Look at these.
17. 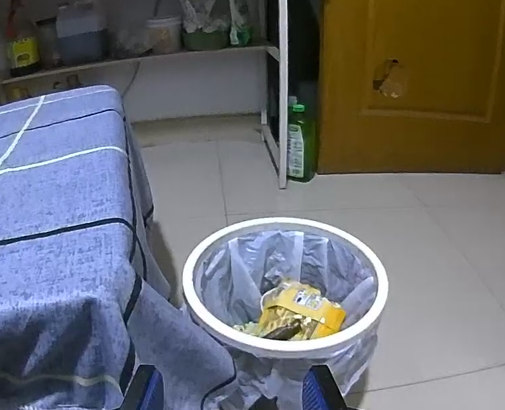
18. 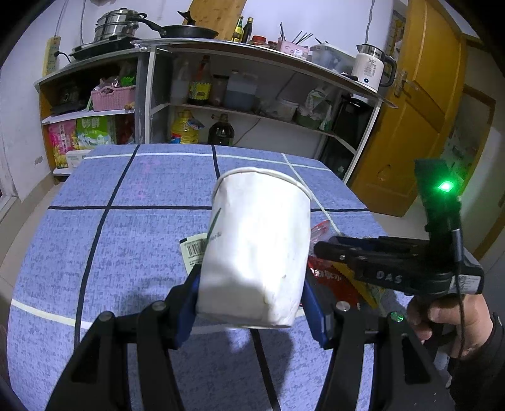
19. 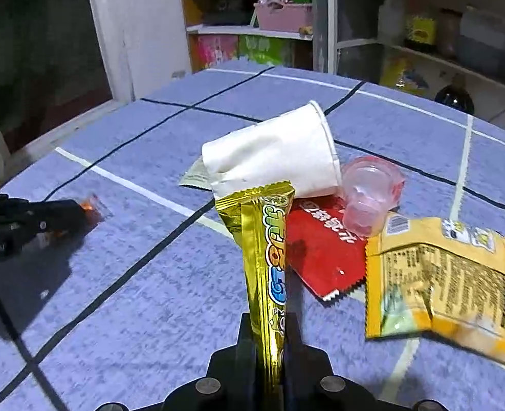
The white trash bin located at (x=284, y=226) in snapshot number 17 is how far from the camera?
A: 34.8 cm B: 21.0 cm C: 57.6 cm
C
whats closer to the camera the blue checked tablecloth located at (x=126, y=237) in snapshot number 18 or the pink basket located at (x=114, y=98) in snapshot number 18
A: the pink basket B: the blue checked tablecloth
B
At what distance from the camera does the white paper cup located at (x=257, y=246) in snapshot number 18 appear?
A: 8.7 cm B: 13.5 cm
A
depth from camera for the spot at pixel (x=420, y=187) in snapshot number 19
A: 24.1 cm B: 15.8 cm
A
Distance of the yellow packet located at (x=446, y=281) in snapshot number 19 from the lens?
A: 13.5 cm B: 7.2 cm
A
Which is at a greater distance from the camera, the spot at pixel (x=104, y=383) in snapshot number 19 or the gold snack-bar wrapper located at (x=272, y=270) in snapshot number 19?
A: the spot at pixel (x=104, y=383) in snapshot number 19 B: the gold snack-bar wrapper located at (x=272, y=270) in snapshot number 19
A
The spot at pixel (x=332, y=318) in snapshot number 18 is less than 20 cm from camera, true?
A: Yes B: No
A
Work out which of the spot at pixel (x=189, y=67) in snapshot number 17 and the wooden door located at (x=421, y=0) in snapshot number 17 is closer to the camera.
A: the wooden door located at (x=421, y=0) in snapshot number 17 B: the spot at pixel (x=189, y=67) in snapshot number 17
A
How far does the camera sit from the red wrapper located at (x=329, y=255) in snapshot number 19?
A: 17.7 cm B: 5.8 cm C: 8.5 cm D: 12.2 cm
A
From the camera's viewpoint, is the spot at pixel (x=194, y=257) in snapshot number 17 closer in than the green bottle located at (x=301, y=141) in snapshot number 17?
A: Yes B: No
A
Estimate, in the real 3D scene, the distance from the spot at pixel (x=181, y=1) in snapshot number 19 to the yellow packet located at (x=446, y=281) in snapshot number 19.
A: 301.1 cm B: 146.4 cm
B
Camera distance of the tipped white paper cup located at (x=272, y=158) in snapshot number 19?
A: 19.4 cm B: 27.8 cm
A
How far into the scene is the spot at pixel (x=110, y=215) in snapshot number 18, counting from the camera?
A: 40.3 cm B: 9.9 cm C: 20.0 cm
C
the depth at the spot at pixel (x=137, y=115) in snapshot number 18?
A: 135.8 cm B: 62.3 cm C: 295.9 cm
B
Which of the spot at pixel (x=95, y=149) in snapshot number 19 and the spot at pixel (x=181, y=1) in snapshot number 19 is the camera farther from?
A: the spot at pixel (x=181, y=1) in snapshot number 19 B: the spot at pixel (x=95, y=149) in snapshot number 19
A
